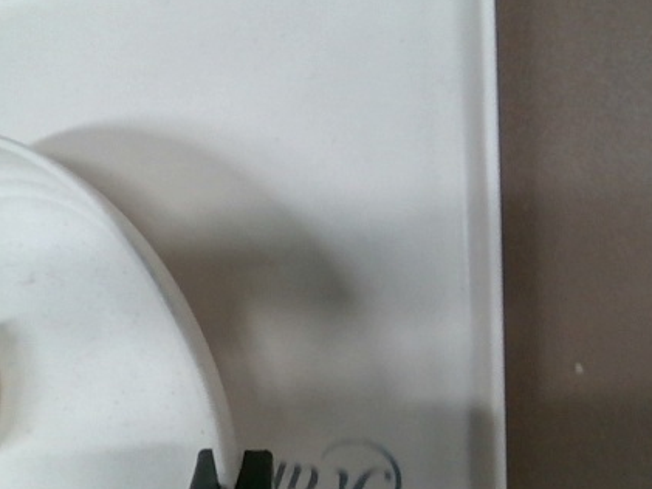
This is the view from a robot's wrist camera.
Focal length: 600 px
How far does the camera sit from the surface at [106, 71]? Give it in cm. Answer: ~19.3 centimeters.
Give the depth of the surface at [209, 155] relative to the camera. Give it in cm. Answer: ~18.2 centimeters.
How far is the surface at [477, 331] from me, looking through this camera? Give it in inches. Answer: ~6.4 inches.
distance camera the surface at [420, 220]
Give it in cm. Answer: ~16.4 centimeters.
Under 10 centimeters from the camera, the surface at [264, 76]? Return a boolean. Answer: False
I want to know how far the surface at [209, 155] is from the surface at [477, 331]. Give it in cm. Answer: ~9.3 centimeters.
